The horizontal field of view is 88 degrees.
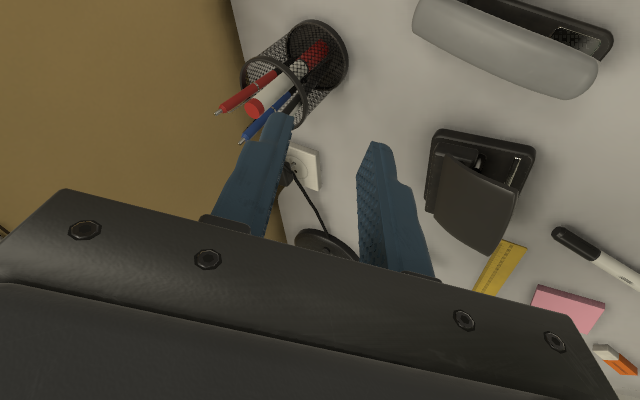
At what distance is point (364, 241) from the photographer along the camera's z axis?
0.384 feet

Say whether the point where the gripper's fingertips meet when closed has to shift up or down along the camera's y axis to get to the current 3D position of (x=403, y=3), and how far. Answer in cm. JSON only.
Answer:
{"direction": "up", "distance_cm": 16.0}

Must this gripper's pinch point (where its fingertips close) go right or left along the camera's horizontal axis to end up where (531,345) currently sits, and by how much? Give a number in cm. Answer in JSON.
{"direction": "right", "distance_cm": 3.9}

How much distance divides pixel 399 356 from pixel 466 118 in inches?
13.96

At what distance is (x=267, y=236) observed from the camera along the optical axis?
2.466 feet

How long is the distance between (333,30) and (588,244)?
372 mm

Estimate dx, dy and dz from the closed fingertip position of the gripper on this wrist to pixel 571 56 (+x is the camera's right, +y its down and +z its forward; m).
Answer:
(0.169, -0.074, 0.078)

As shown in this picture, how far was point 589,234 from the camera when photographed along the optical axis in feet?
1.250

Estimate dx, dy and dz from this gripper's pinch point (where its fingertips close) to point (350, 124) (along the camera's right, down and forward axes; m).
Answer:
(0.038, -0.078, 0.298)

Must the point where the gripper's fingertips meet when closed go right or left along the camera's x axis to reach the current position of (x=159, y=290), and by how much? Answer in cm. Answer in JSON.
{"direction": "left", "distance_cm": 2.8}

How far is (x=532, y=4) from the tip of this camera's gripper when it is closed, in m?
0.239

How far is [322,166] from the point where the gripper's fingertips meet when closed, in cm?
39.2

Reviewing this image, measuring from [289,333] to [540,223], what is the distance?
0.444 m

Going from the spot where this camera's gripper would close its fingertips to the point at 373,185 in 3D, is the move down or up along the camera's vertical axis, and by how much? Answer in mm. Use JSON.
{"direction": "down", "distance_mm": 18}

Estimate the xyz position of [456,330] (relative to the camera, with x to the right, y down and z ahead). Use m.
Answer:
(0.026, 0.025, 0.063)

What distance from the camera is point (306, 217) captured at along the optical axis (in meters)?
0.685

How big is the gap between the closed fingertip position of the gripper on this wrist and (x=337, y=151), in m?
0.352

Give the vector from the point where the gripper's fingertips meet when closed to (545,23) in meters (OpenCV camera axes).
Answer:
(0.174, -0.115, 0.111)

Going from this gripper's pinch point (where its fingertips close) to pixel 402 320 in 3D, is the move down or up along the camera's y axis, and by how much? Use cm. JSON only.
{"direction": "down", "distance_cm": 4.6}

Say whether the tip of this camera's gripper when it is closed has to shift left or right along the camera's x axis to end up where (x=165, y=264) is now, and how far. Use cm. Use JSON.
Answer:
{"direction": "left", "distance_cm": 2.9}
